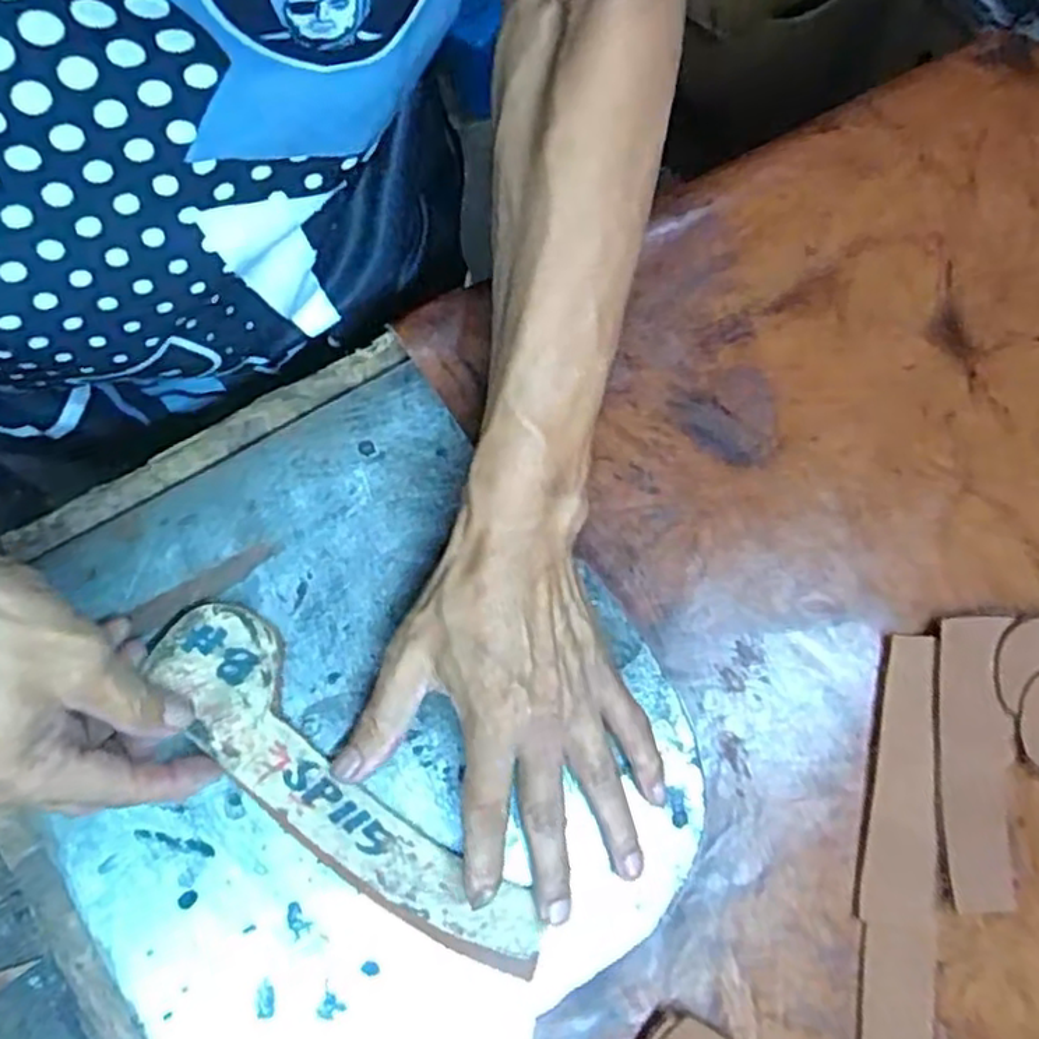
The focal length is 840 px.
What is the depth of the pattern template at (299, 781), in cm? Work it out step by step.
Edge pixels: (178, 617), (526, 978)
Real size ≈ 21.9 cm
Apparent size = √((526 − 178)² + (978 − 617)²) = 501 px
Distance = focal length × real size / apparent size = 840 × 21.9 / 501 = 36.7 cm
